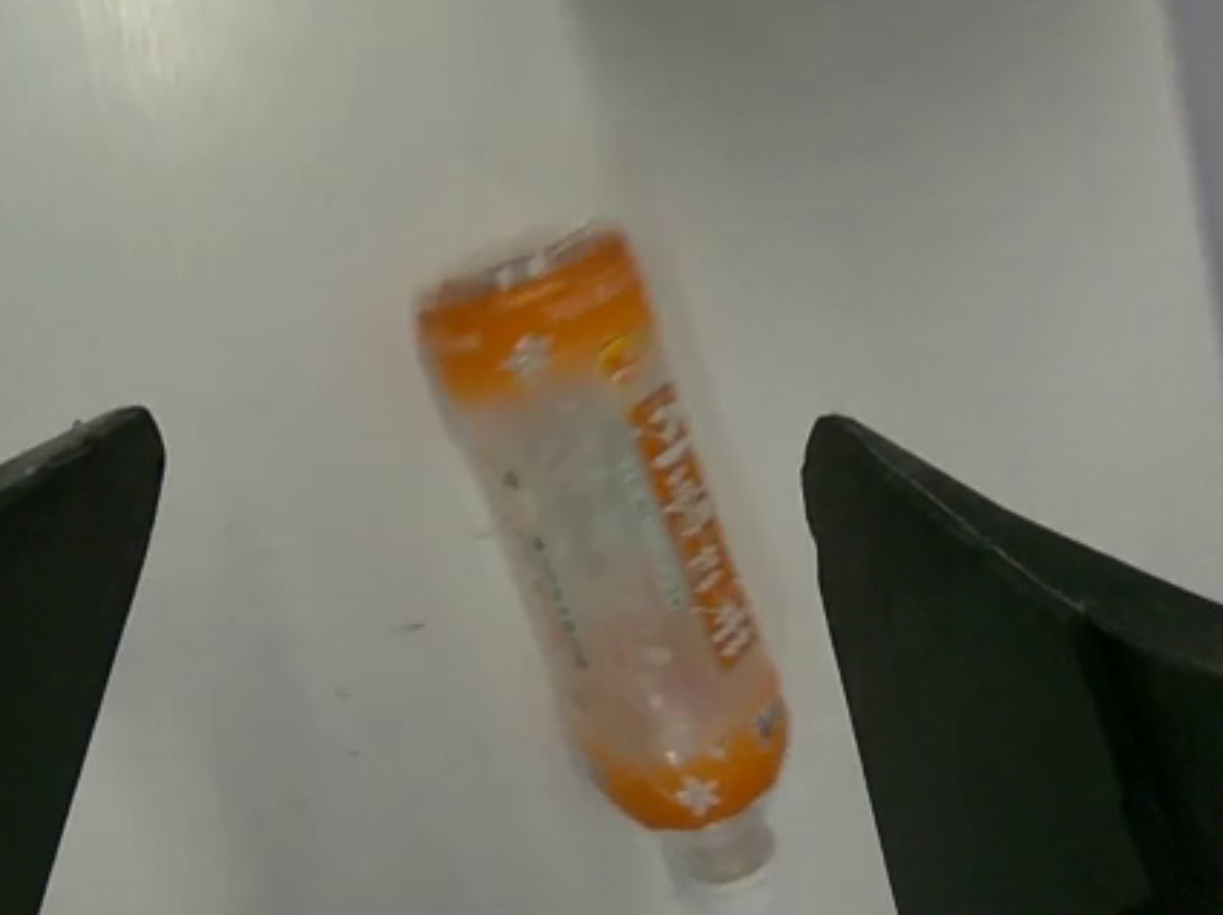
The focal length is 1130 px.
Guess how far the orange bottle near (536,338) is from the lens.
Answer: 29.5 centimeters.
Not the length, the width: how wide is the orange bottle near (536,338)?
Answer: 5.9 centimeters.
